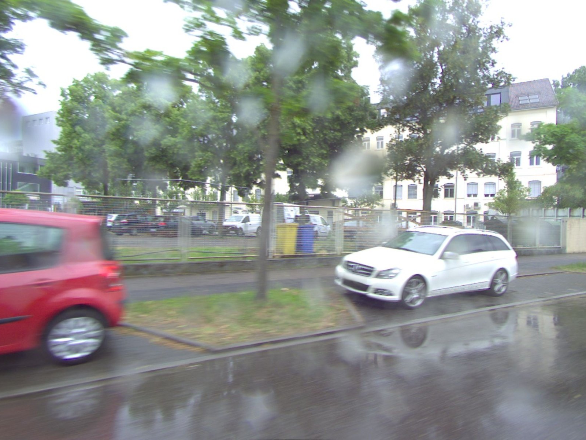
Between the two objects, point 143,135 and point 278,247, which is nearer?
point 278,247

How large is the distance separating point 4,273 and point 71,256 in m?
0.57

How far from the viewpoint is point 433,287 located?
699cm

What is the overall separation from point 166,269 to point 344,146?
41.4 feet

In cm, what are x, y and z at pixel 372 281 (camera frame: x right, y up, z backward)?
(146, -108, -661)

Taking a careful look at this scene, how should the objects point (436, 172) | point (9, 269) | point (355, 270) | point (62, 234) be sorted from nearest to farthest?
1. point (9, 269)
2. point (62, 234)
3. point (355, 270)
4. point (436, 172)

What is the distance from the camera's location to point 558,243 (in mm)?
19565

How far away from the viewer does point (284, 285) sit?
7.40m

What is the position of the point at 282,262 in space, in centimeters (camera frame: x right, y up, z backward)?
(-33, -123, -1080)

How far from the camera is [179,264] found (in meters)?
9.27

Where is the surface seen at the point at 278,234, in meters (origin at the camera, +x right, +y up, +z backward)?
(-0.45, -0.44, -11.38)

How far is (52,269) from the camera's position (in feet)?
12.2

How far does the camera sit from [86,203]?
837cm

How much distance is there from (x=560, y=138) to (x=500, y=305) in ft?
29.0

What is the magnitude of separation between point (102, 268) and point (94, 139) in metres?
26.6

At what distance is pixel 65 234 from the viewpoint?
383 centimetres

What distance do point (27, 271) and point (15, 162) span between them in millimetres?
77350

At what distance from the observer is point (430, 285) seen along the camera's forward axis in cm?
697

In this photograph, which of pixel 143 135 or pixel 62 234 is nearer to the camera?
pixel 62 234

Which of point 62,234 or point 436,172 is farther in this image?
point 436,172

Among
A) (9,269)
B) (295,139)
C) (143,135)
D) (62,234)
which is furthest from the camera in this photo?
(143,135)

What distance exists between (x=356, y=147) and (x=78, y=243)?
17.4 m

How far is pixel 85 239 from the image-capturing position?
3.99 meters
